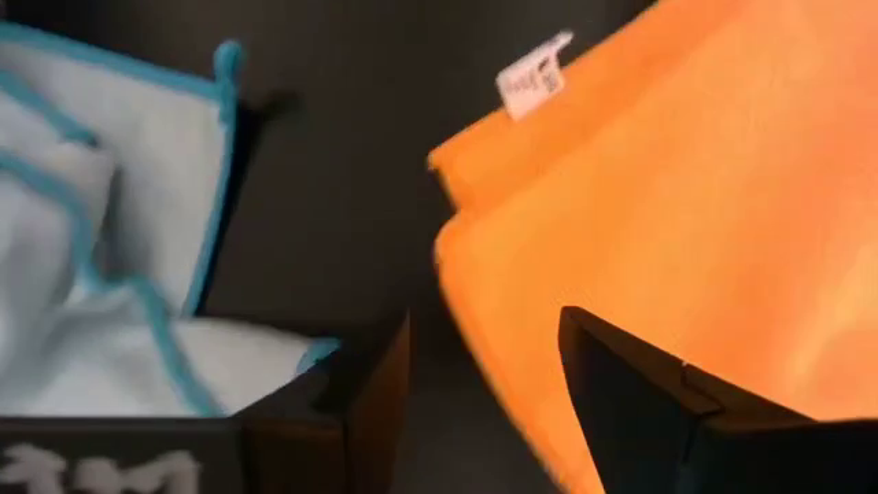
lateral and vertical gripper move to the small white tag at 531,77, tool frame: Right 1.9 centimetres, then up 5.8 centimetres
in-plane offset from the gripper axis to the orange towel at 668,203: Right 6.0 centimetres, then up 2.1 centimetres
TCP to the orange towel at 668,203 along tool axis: 3.7 centimetres
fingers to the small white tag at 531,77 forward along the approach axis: 5.9 centimetres
